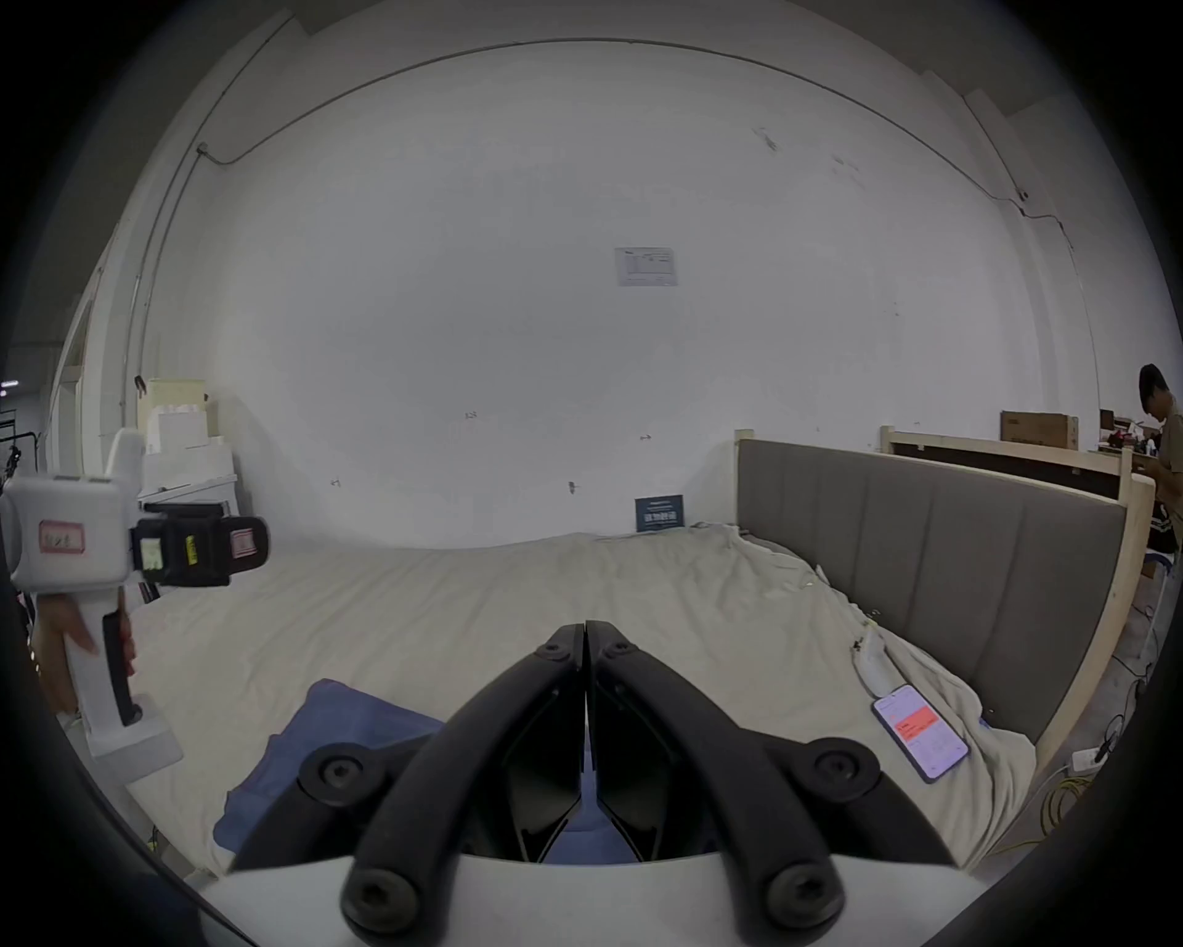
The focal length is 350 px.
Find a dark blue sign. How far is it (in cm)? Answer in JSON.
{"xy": [655, 511], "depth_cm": 125.0}
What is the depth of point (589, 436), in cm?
120.9
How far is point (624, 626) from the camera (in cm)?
62.3
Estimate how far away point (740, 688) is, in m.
0.416
